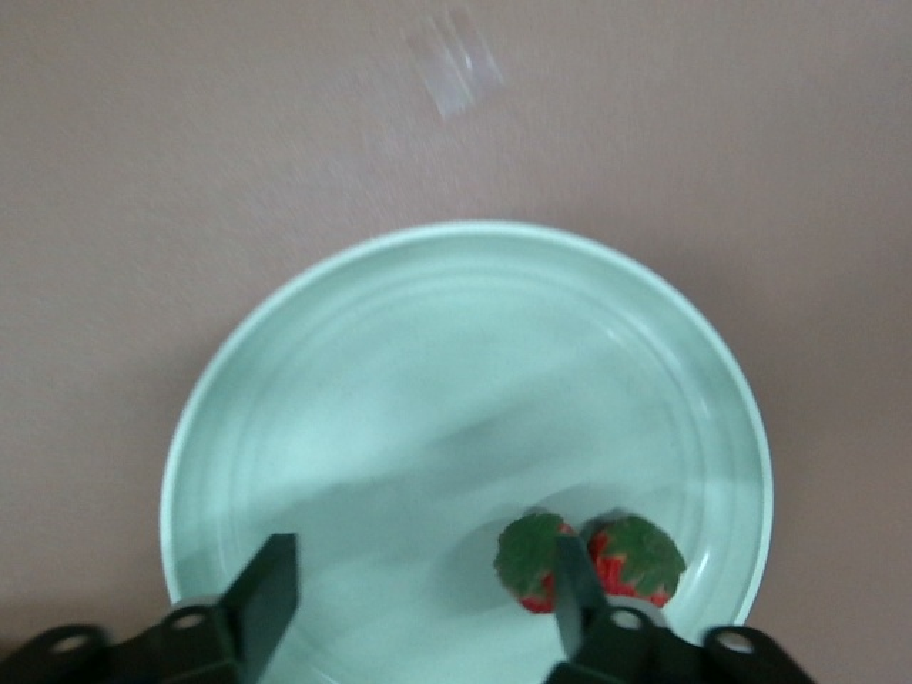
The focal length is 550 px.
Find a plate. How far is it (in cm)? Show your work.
Pixel: (426, 372)
Edge pixels: (168, 453), (768, 453)
Apparent size = 768 - 168 = 600 px
Actual size: about 19.1 cm
Depth = focal length * actual size / apparent size = 550 * 19.1 / 600 = 17.5 cm
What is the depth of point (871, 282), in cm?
20.2
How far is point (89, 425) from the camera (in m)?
0.187
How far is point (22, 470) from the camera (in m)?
0.188
